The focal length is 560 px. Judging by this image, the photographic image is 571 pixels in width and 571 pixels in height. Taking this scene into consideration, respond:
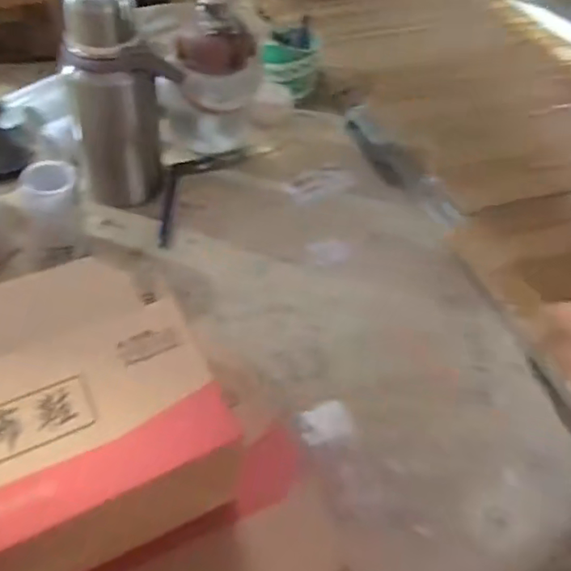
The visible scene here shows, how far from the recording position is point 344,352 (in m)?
0.57

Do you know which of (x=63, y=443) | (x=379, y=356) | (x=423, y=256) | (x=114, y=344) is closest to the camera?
(x=63, y=443)

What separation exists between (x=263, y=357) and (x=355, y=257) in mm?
167

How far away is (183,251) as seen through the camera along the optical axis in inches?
24.07

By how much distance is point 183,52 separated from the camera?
0.63 m

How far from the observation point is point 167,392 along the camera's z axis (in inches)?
13.48

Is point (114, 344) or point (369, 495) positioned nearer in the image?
point (114, 344)

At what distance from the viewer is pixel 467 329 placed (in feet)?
1.99

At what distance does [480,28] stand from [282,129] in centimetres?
55.0

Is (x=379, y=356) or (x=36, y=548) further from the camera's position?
(x=379, y=356)

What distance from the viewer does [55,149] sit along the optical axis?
0.65 metres

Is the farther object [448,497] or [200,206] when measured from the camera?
[200,206]

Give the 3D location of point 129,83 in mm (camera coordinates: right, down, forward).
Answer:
(-163, -210, 552)

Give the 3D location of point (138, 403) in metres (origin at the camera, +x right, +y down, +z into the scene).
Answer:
(-0.089, 0.069, 0.335)

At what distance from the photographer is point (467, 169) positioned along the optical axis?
0.77 metres

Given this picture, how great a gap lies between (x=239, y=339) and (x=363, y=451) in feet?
0.50

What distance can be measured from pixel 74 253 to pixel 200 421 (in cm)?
31.4

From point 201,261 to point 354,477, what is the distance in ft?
0.86

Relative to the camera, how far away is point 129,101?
0.56m

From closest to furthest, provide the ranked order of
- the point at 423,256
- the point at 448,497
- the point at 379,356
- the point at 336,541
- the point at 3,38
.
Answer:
the point at 336,541
the point at 448,497
the point at 379,356
the point at 423,256
the point at 3,38

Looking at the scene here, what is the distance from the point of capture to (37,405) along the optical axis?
323 mm

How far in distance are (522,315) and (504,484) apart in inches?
7.18

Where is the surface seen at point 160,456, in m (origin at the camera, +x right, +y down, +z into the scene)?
(-0.072, 0.096, 0.324)
